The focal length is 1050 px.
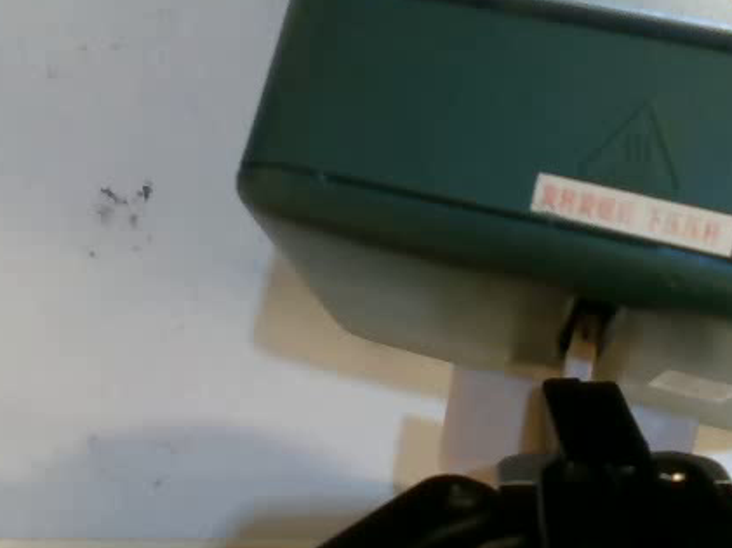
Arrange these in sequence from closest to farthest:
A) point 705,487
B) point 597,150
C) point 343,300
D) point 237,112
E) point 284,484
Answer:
point 705,487 < point 597,150 < point 343,300 < point 284,484 < point 237,112

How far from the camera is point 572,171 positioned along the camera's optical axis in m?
0.16

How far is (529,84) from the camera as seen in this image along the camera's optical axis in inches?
6.43

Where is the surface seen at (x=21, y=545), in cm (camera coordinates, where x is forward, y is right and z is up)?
(31.9, -10.2, -8.1)

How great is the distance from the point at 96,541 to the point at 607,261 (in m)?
0.21

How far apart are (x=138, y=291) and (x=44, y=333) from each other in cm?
3.2

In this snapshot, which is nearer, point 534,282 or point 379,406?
point 534,282

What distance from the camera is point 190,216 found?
13.25 inches

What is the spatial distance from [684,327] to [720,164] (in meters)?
0.03

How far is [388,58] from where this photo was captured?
6.60 inches

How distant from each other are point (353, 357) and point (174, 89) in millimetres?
107

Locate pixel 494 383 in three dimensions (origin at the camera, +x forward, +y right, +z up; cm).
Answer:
(31.5, 3.9, -3.3)

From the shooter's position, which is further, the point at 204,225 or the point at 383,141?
the point at 204,225

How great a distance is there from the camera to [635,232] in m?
0.16

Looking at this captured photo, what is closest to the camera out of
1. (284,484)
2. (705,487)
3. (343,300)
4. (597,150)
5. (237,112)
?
(705,487)

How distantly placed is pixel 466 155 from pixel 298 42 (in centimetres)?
3.4

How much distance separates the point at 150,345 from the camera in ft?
1.08

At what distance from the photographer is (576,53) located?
0.535 feet

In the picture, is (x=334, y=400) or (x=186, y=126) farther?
(x=186, y=126)

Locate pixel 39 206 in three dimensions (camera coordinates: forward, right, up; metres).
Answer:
(0.343, -0.105, 0.022)

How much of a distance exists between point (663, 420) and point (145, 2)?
0.699ft

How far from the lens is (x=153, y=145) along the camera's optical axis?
34.3 cm

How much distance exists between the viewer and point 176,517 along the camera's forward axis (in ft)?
1.04
